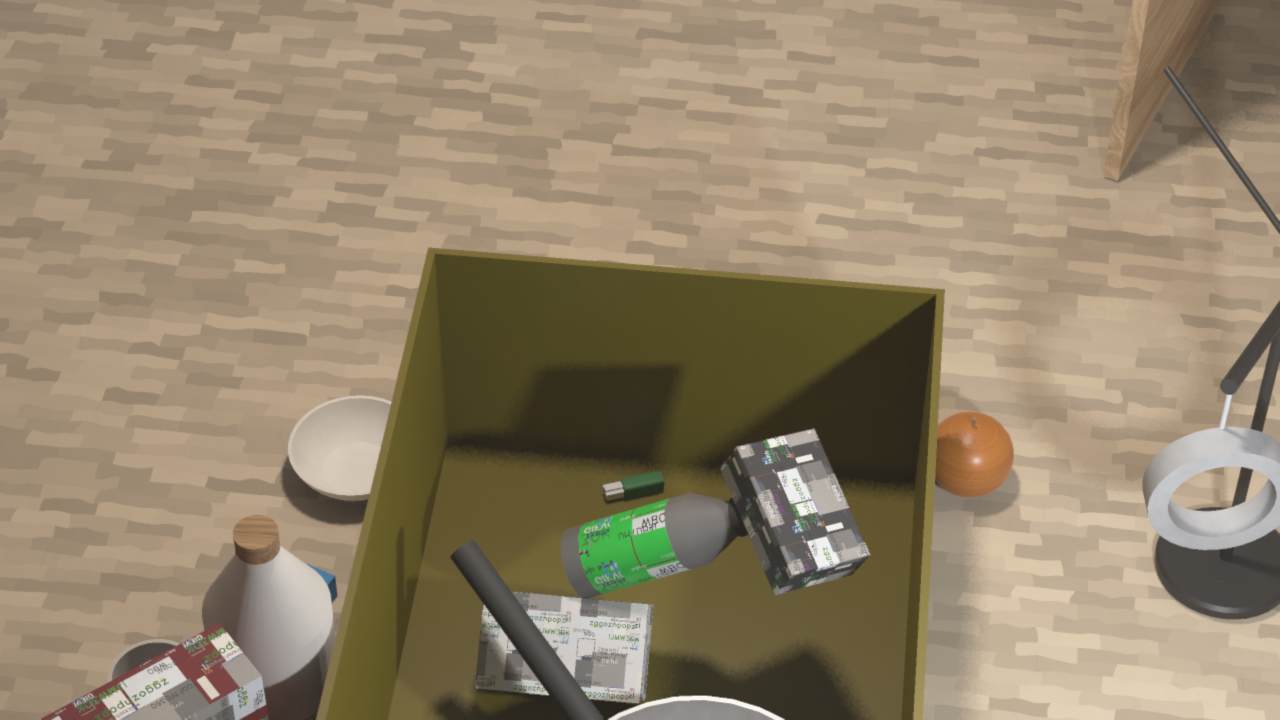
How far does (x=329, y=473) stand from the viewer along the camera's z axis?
89.92 inches

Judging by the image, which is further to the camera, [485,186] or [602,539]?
[485,186]

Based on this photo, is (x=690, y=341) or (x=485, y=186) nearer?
(x=690, y=341)

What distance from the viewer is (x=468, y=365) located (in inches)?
88.22

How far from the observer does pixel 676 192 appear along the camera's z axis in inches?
99.42

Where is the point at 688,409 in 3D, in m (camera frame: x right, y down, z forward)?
(0.039, 0.040, 2.249)

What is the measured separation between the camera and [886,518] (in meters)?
2.254

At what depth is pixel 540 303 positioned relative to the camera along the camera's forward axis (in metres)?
2.180

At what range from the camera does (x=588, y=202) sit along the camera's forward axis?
8.253ft

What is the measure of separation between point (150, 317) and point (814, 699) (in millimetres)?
693

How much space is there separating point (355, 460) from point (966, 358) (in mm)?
528

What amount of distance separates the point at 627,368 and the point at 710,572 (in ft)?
0.576

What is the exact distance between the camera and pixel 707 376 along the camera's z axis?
2219mm

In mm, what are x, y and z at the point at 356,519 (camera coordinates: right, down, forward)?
(-230, 129, 2255)

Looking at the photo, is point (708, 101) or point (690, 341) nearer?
point (690, 341)

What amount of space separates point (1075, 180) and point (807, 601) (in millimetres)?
560

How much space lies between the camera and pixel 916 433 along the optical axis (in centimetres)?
223.9
